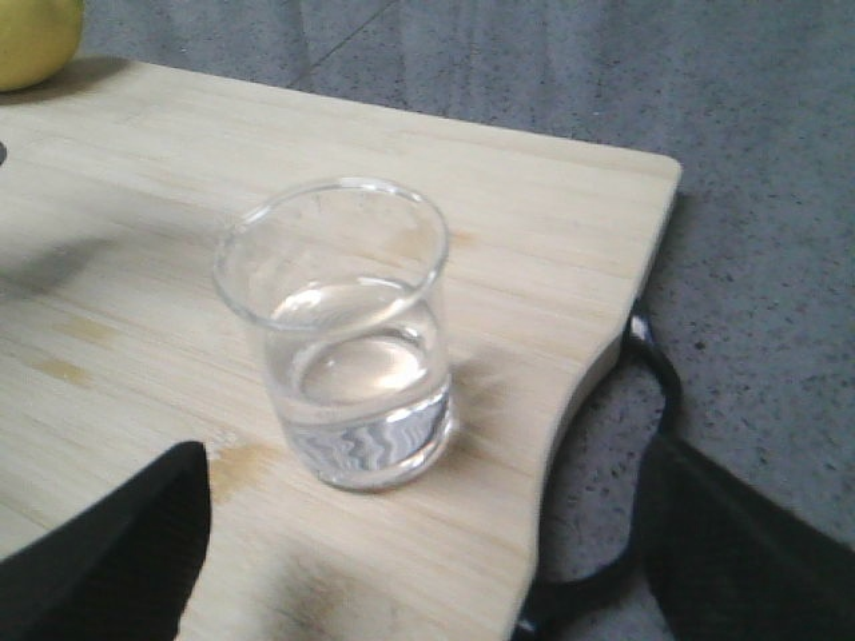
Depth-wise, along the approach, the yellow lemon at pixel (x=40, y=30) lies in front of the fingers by 24.3 cm.
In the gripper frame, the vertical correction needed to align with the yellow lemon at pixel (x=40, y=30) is 8.4 cm up.
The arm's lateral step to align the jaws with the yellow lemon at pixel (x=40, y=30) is 18.3 cm to the left.
